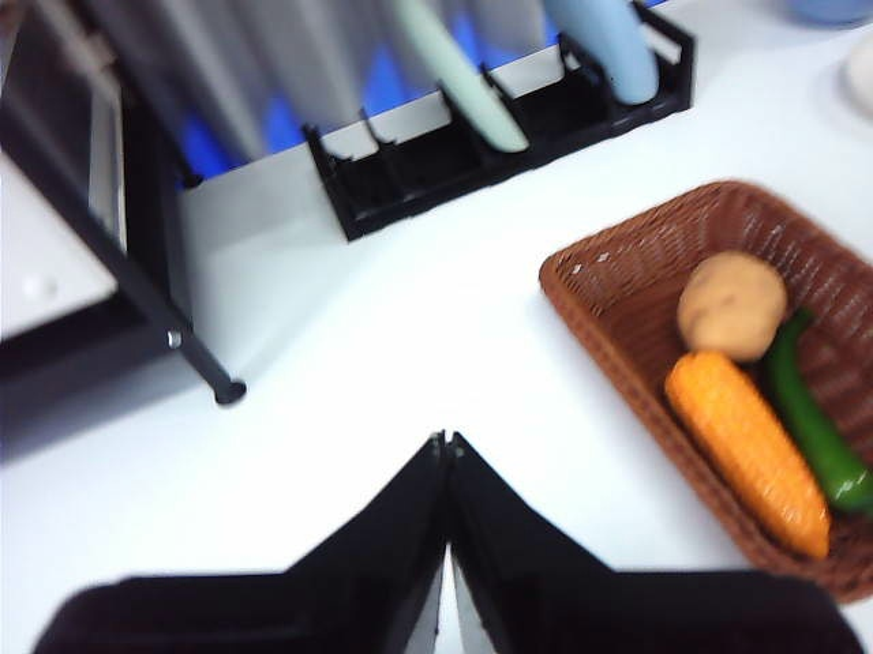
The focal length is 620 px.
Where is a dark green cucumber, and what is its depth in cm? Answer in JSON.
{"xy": [815, 427], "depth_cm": 38.3}
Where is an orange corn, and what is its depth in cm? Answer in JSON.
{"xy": [746, 451], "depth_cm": 36.1}
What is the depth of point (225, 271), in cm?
66.1
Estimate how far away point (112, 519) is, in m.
0.492
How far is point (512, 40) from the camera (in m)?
0.811
